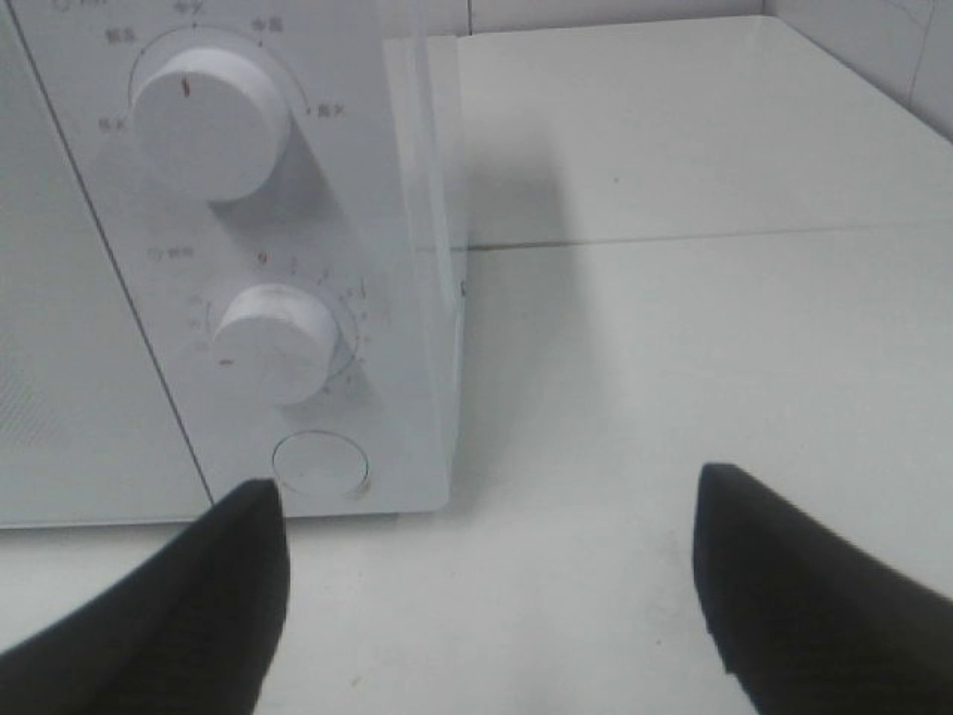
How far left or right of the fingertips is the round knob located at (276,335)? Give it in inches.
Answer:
Left: 2.3 in.
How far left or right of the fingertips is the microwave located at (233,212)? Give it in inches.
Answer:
Left: 2.7 in.
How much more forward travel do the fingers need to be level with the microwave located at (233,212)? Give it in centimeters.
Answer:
11.9 cm.
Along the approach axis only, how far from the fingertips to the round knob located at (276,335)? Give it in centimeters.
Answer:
11.1 cm.
